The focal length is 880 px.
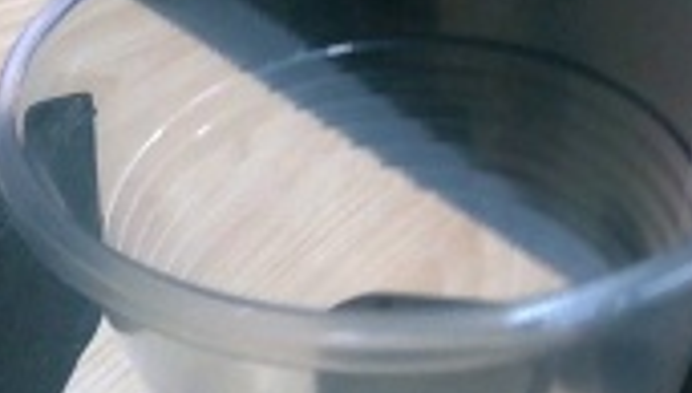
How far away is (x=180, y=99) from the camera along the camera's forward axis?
0.103m

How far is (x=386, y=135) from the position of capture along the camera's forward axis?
128mm

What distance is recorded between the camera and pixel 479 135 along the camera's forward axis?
0.409 ft

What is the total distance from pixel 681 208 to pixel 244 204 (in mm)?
57

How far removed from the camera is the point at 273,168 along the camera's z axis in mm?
124

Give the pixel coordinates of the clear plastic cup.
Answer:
(406, 232)

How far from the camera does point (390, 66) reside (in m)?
0.121

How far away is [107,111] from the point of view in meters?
0.092

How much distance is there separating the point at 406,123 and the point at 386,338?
0.239ft

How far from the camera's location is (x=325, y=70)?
0.119 metres

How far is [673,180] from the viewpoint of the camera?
0.097 meters

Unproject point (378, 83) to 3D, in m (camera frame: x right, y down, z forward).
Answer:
(0.004, -0.016, 0.123)

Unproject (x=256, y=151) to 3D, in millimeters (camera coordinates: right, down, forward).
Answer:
(-12, -6, 120)
